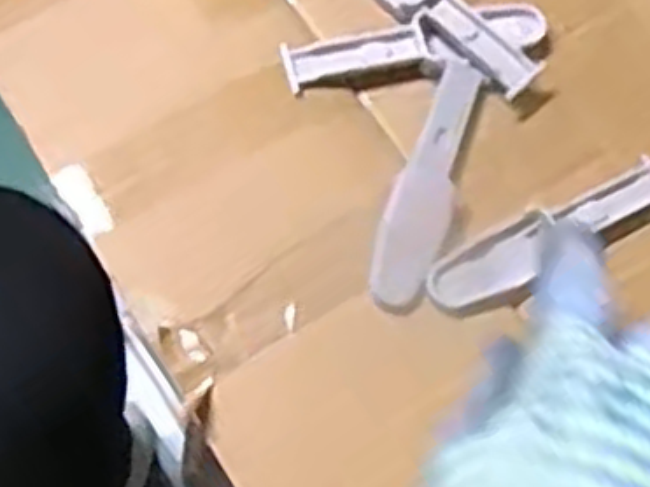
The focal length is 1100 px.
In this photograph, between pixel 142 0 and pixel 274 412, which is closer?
pixel 274 412

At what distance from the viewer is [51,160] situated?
1.363 feet

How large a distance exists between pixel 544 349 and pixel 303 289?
0.380 feet

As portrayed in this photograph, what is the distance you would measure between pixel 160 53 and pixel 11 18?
6.6cm

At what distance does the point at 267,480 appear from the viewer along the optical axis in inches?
14.76

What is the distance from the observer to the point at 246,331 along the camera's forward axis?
1.283 ft

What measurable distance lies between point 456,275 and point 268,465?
0.314 feet

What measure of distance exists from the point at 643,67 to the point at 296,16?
5.58 inches

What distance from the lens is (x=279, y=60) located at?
1.414ft

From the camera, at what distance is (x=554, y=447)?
278 millimetres

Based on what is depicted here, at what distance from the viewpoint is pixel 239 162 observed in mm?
413

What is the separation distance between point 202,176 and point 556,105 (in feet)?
0.472

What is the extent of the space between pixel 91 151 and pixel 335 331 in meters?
0.115

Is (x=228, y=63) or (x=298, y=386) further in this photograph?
(x=228, y=63)

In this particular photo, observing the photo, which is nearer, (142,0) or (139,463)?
(142,0)

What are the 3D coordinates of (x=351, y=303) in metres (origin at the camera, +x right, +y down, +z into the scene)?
(0.009, 0.022, 0.397)

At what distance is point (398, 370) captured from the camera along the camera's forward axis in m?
0.389

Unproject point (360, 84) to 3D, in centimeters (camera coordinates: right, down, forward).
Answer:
(1.3, -6.1, 43.0)

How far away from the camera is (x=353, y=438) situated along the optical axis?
1.254 ft

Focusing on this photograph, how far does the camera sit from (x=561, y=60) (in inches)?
17.85

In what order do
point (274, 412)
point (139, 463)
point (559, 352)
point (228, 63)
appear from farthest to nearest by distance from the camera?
point (139, 463) → point (228, 63) → point (274, 412) → point (559, 352)

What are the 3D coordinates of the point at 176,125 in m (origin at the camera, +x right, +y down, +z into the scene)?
(-0.057, -0.045, 0.417)

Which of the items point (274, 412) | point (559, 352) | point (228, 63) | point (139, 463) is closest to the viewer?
point (559, 352)
